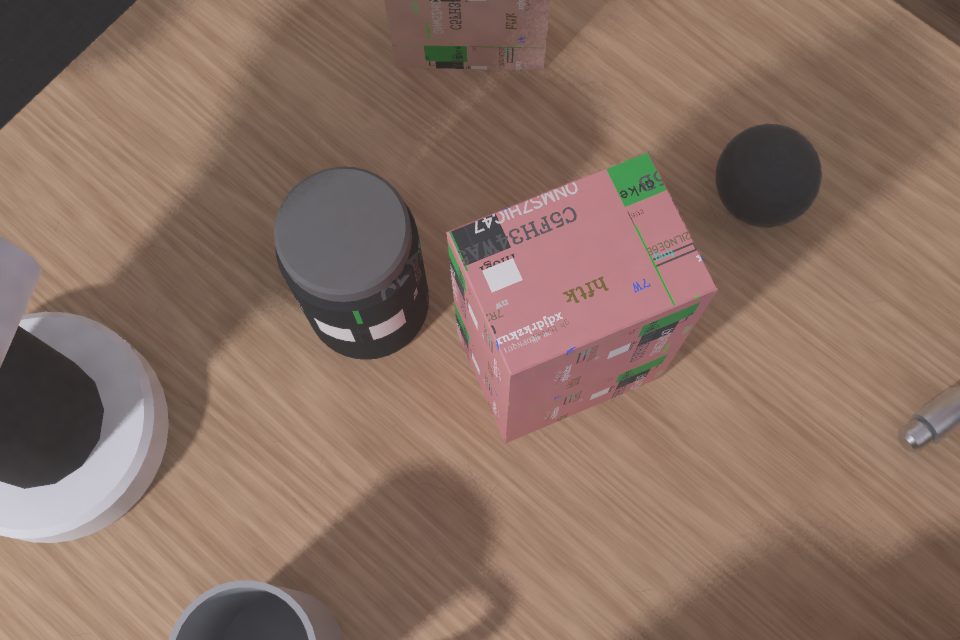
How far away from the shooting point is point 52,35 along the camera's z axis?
5.133 feet

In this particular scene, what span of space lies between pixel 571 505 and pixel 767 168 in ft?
0.674

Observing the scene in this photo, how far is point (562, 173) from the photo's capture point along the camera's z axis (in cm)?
65.1

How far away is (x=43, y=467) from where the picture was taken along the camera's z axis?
54.1cm

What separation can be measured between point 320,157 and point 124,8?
1061mm

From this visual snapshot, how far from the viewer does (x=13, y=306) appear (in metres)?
0.429

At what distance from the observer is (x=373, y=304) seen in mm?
526

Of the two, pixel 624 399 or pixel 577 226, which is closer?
pixel 577 226

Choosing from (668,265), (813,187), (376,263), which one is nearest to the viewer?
(668,265)

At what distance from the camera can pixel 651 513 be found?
1.962 ft

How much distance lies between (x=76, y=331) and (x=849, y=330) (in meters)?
0.418

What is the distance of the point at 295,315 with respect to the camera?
0.629 metres

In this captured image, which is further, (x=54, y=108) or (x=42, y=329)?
(x=54, y=108)

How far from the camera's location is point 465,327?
561mm

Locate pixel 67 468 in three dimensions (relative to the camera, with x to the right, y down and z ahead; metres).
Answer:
(-0.206, 0.074, 0.562)

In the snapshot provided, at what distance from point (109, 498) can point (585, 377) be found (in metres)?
0.249

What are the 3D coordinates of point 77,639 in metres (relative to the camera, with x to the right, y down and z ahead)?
(-0.208, 0.165, 0.583)
